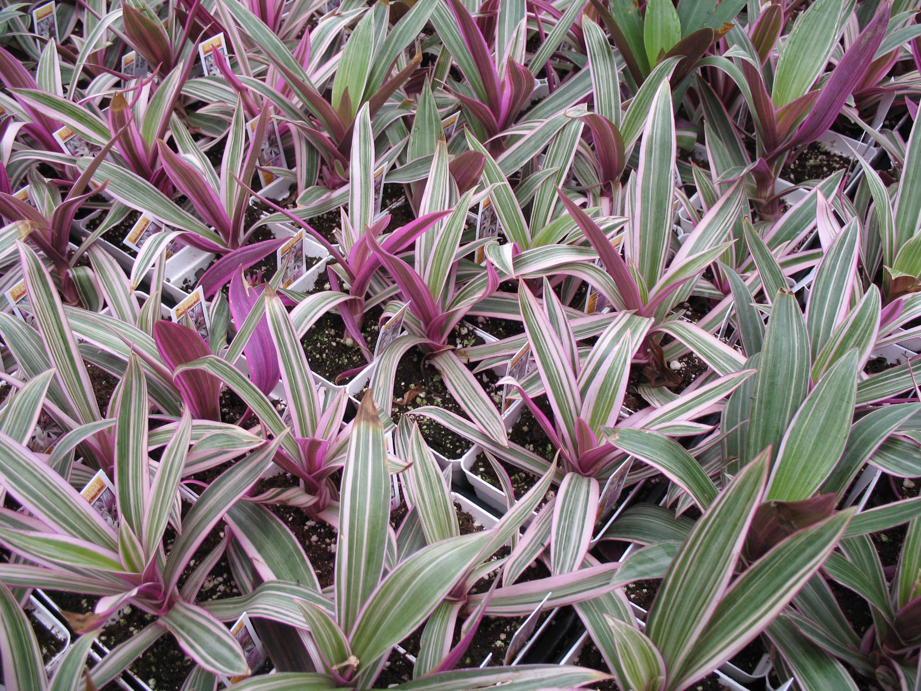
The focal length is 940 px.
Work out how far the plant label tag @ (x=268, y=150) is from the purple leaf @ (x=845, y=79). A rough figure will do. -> 574 mm
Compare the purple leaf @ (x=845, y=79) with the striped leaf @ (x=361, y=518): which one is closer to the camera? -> the striped leaf
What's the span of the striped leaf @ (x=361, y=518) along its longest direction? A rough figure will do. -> 174 mm
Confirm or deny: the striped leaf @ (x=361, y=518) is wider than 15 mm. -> yes
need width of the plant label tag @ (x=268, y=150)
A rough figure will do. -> 25 mm
